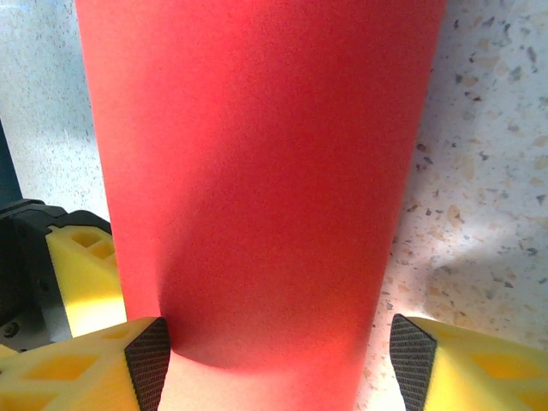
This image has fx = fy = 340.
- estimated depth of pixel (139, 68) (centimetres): 6.4
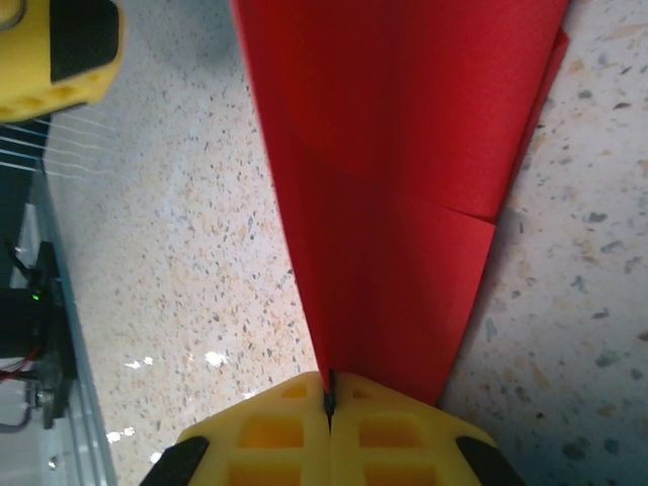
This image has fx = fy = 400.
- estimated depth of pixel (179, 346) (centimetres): 17.8
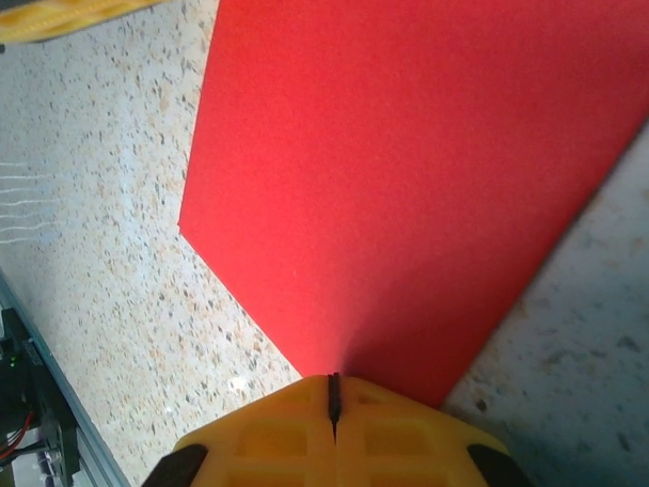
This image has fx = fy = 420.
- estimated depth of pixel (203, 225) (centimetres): 12.8
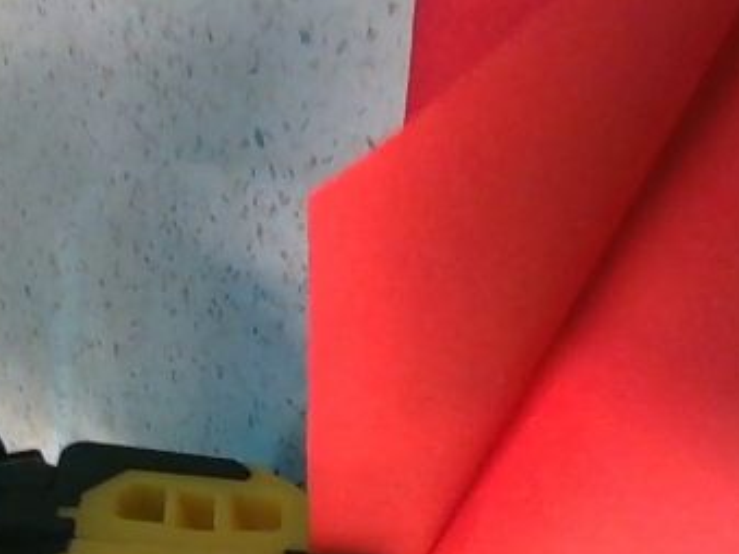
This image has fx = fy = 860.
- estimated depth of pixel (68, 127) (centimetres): 28.2
